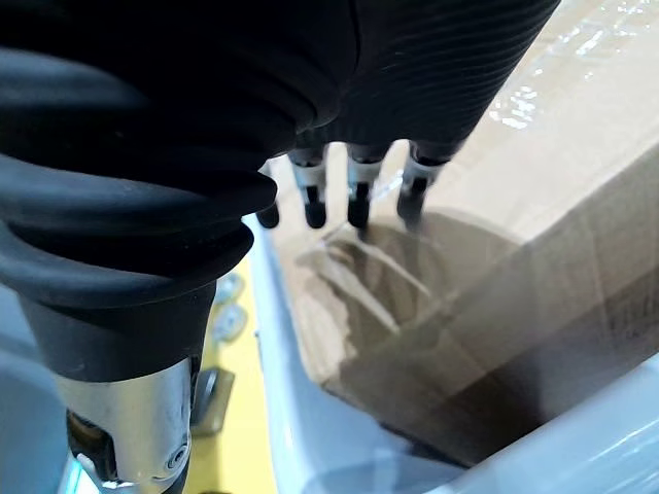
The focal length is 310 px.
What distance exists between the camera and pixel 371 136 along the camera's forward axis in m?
0.097

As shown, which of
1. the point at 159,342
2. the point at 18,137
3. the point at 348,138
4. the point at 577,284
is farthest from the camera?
the point at 577,284

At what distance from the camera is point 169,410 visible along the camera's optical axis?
76mm

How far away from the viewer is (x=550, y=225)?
116 mm

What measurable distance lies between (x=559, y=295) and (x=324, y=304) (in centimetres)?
10.9

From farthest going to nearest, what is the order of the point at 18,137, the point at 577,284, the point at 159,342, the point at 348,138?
the point at 577,284
the point at 348,138
the point at 159,342
the point at 18,137

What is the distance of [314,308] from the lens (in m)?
0.163

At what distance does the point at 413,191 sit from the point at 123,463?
0.447 ft

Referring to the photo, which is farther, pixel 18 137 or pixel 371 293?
pixel 371 293

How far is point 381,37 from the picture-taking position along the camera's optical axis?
0.059 m

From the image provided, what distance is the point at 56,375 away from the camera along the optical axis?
0.064m

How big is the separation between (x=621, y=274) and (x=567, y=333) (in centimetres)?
3.9

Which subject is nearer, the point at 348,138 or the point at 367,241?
the point at 348,138

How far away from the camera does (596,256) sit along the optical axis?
5.15 inches

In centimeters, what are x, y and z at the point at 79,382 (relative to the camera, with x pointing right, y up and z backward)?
(-5.0, -2.5, -6.3)

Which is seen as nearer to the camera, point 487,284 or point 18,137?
point 18,137

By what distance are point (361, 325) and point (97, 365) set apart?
4.17 inches

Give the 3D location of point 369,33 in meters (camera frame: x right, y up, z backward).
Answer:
(0.009, 0.042, -0.058)

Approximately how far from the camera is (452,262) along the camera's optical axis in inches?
5.24

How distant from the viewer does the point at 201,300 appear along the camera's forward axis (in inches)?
2.67

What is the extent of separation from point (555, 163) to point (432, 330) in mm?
85

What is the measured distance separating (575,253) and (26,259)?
17.1 cm

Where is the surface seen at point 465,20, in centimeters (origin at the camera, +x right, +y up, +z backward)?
(2.7, 4.5, -5.7)
